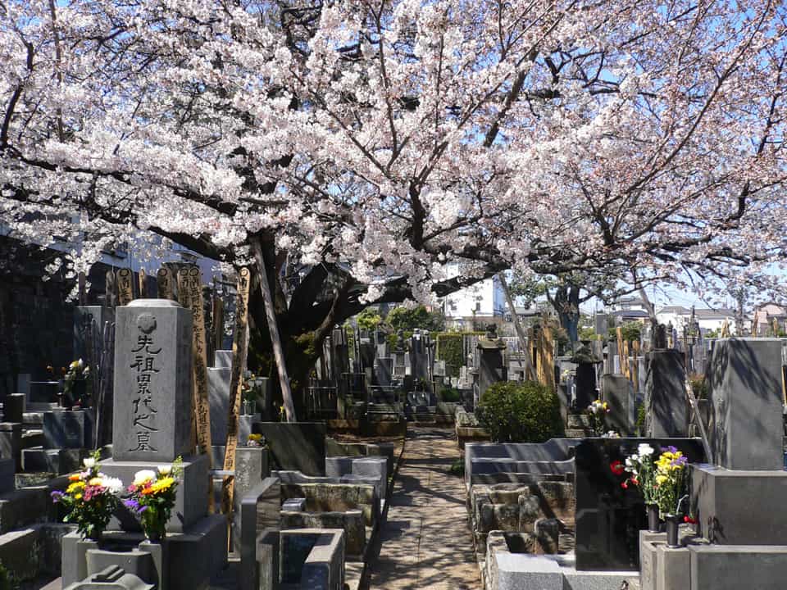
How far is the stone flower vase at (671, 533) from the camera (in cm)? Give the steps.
Opposite edges: (671, 514), (674, 548)
Real span ≈ 24.1 cm
Span in pixels = √((674 − 671)² + (548 − 514)²) = 34 px
Focal length ≈ 710 px
Distance = focal length × real span / span in pixels = 710 × 24.1 / 34 = 503.3 cm
